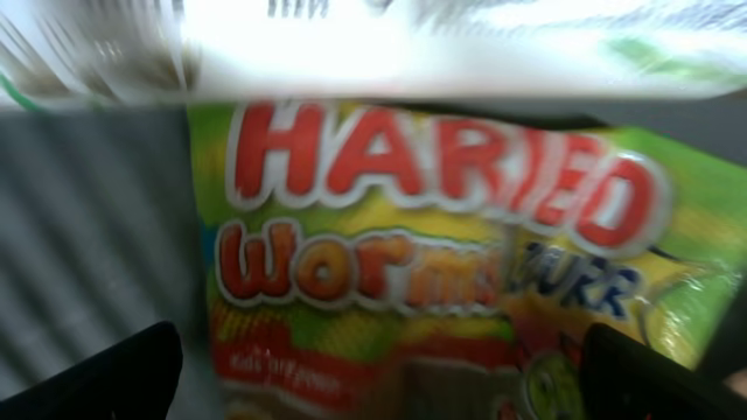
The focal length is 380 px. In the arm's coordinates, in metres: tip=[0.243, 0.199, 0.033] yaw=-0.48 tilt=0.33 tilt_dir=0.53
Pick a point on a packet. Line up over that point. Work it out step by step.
Packet: at (428, 240)
Going straight down, the gripper lands at: (368, 335)
Offset right in the image ≈ 0.017 m
Offset up in the image ≈ 0.024 m
Image right, in the arm's axes = (cos(yaw), sin(yaw)) = (cos(-0.48), sin(-0.48)) = (0.887, -0.462)
Image up, in the arm's axes = (-sin(yaw), cos(yaw)) = (0.462, 0.887)
Move = offset right × image right + offset up × image up = 0.017 × (0.887, -0.462) + 0.024 × (0.462, 0.887) = (0.026, 0.013) m
New position = tip + move = (0.243, 0.199) + (0.026, 0.013) = (0.269, 0.212) m
Length of the move = √(0.026² + 0.013²) = 0.029 m
Lined up already (within 0.02 m)? 0.029 ≥ 0.02, so no
